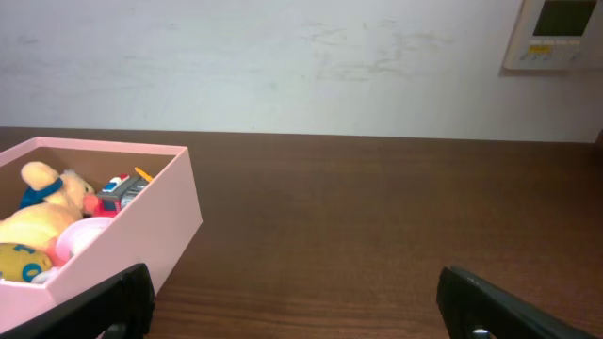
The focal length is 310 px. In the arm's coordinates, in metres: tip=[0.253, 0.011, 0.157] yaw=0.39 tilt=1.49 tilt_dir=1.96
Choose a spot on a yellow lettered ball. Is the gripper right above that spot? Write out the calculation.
Yellow lettered ball: pixel (25, 262)
Spot straight below the gripper: below the image
Gap right in the image ≈ -0.221 m
Gap up in the image ≈ 0.108 m
Image right, in the arm's axes = (cos(yaw), sin(yaw)) = (cos(0.39), sin(0.39)) = (0.925, 0.380)
Image up, in the arm's axes = (-sin(yaw), cos(yaw)) = (-0.380, 0.925)
Move = gap right · image right + gap up · image up = -0.221 · (0.925, 0.380) + 0.108 · (-0.380, 0.925) = (-0.245, 0.016) m
New position = tip + move = (0.253, 0.011) + (-0.245, 0.016) = (0.008, 0.027) m
Length of the move = √((-0.245)² + 0.016²) = 0.246 m
Lined up (within 0.02 m)? 0.246 ≥ 0.02, so no
